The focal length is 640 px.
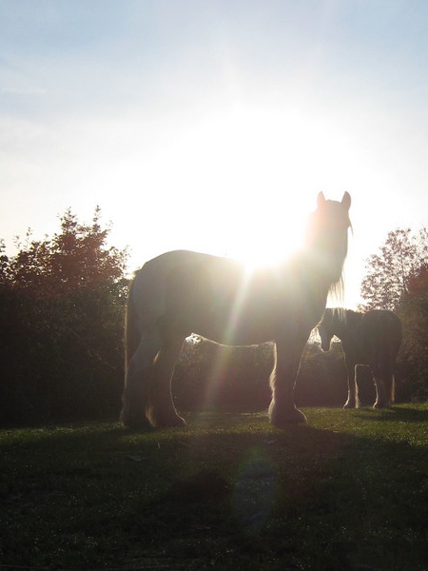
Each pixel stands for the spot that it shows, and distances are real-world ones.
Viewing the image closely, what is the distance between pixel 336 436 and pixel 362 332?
23.8ft

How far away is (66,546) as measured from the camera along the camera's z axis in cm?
337

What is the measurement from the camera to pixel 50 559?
319 centimetres

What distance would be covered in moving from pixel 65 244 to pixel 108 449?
97.8 feet

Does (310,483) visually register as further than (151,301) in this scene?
No

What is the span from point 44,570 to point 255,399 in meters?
16.2

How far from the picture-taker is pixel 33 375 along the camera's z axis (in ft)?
48.8

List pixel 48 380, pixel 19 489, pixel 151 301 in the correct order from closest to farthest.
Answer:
pixel 19 489
pixel 151 301
pixel 48 380

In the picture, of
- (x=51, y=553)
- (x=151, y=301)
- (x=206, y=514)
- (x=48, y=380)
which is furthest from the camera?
(x=48, y=380)

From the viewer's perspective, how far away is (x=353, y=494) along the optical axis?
159 inches

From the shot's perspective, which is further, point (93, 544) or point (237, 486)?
point (237, 486)

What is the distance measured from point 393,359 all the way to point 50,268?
22.7 meters

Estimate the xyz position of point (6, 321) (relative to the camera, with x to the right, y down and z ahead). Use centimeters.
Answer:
(-460, 82, 1469)

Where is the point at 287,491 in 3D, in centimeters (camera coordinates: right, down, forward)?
(49, 139, 422)

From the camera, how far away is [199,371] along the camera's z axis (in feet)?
61.7

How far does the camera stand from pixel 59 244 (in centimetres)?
3545

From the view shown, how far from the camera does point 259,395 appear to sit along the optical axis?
19064 millimetres

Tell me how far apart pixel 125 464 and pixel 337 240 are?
518 centimetres

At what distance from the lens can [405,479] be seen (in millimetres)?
4449

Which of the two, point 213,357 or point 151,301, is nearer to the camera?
point 151,301

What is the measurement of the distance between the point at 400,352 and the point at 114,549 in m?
18.0

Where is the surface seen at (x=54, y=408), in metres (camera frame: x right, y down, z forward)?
(-3.76, 2.92, 15.32)

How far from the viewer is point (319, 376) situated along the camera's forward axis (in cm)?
2005
